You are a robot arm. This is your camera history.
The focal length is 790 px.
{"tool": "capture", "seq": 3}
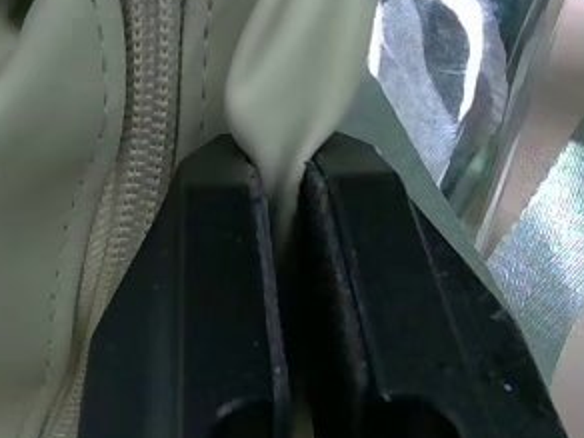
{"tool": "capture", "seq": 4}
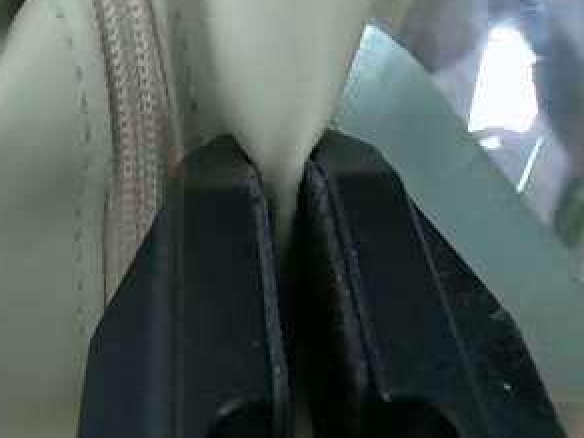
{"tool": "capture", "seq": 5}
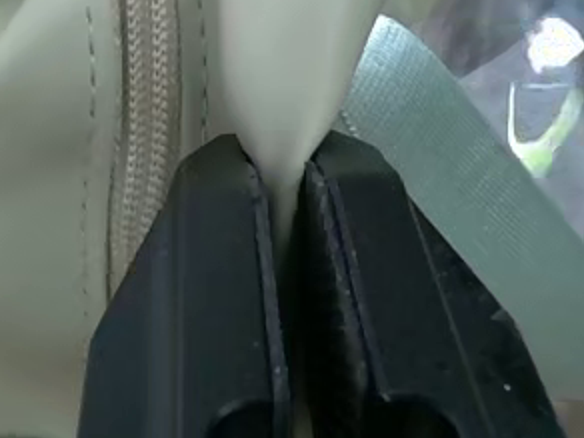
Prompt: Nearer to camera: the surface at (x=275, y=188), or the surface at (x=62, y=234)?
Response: surface at (x=275, y=188)

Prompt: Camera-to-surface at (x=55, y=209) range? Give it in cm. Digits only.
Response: 10.5

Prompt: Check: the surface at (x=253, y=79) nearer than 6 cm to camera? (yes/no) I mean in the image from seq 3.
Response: no

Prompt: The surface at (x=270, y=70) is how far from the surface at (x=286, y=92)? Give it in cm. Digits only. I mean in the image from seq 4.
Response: 0.3

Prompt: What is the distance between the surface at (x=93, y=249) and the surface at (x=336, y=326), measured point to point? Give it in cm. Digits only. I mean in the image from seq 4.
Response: 4.2

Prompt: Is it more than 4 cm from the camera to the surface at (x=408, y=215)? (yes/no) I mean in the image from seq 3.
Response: yes

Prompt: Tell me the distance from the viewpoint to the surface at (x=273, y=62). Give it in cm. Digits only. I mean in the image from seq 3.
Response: 8.7

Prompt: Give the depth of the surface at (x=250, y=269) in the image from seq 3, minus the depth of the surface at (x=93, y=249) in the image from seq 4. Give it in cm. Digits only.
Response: -3.2

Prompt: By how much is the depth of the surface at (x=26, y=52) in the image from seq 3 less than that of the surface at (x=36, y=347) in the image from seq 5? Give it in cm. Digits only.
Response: 2.7

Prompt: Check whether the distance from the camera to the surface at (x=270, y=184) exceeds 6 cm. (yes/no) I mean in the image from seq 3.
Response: yes

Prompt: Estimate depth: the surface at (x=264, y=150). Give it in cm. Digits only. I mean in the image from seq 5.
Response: 8.4

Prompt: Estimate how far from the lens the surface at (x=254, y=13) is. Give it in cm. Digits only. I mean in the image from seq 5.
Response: 9.2

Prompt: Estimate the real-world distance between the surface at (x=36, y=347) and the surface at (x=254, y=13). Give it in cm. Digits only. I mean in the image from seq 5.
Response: 5.7

